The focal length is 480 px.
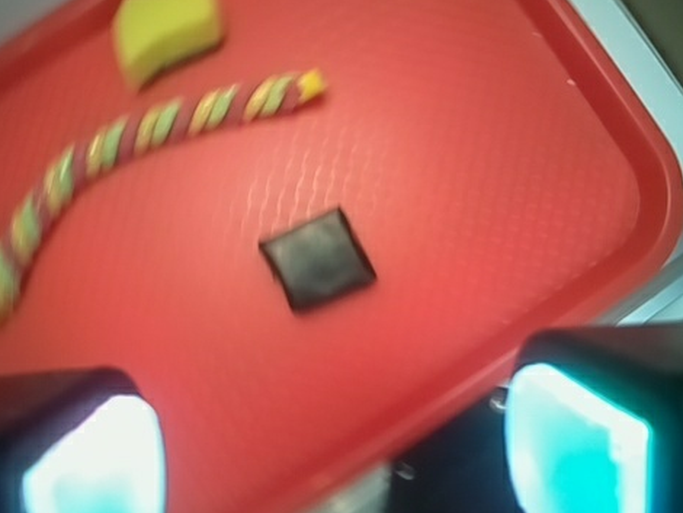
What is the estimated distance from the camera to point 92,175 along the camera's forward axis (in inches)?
10.07

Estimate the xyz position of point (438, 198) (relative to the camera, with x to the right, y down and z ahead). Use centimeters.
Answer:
(5.3, -3.1, 26.0)

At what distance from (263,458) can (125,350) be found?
9.3 centimetres

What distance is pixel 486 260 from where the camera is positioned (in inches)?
10.20

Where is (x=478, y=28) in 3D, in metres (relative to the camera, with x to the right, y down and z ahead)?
(0.079, -0.130, 0.264)

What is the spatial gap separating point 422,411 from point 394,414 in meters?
0.015

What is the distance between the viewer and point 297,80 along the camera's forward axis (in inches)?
9.69

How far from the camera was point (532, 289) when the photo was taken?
25.9cm

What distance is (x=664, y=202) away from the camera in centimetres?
25.0

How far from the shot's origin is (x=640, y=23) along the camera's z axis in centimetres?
26.8

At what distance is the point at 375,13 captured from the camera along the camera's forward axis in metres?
0.264

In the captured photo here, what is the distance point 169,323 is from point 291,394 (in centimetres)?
7.5

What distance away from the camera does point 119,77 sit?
10.25 inches

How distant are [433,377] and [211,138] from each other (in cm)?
17.6

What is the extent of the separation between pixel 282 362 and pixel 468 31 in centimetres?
21.2

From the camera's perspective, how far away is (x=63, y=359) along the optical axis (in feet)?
0.835

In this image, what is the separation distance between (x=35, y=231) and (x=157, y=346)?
0.091 metres

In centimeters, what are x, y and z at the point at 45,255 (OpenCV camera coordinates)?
(-16.2, 0.0, 25.7)
